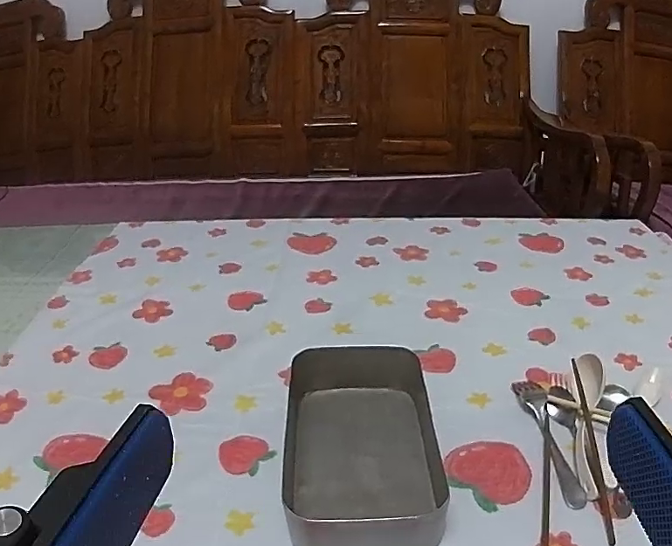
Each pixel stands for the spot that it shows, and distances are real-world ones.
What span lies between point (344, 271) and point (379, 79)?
920 millimetres

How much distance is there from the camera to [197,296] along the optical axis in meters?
0.72

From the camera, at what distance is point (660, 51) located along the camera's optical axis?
139.8 centimetres

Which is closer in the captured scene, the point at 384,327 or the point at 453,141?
the point at 384,327

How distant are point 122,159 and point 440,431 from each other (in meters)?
1.43

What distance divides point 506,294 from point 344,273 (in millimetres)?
231

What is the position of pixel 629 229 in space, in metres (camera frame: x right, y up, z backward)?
(0.554, 0.081, -0.908)

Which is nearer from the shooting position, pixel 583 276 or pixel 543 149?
pixel 583 276

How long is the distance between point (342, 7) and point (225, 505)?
1434mm

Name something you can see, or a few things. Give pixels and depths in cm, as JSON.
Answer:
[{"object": "strawberry-print tablecloth", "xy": [356, 273], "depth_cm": 77.3}]

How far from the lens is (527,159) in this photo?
1.46 m

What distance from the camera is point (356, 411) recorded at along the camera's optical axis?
517 millimetres

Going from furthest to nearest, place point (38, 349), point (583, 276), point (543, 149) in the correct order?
point (543, 149) > point (583, 276) > point (38, 349)

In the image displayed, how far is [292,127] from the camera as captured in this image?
5.038 feet

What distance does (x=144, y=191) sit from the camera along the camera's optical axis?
1.47 m

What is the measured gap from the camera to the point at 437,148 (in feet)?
5.01

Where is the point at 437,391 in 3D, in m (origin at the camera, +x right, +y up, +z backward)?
(0.103, -0.124, -0.541)

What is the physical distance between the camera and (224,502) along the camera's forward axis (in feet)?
1.38
